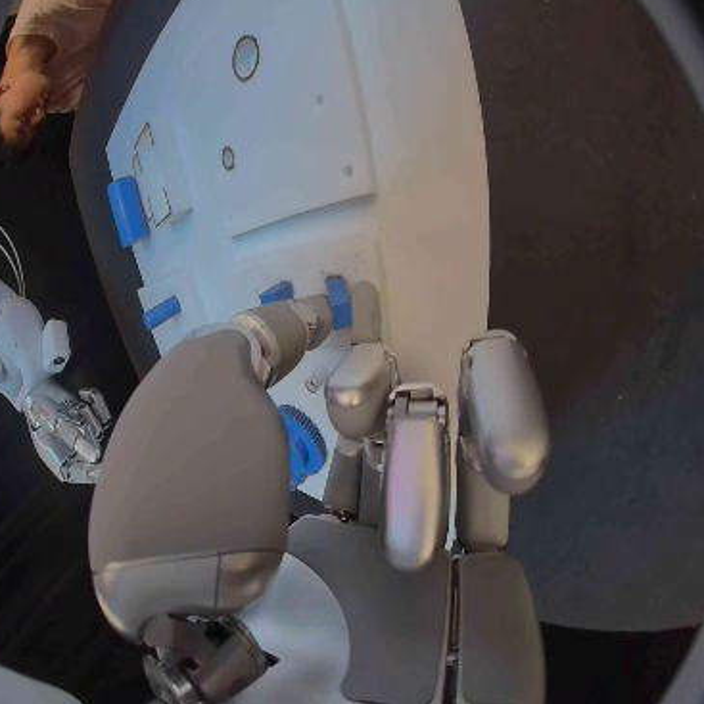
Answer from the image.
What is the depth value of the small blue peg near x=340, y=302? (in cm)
12.6
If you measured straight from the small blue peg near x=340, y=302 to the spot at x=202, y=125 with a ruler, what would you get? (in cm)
14.2
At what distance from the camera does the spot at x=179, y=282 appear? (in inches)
8.4
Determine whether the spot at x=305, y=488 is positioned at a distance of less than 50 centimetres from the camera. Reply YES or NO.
YES.
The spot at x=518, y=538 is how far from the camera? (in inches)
6.0
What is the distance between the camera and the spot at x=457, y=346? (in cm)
12.8
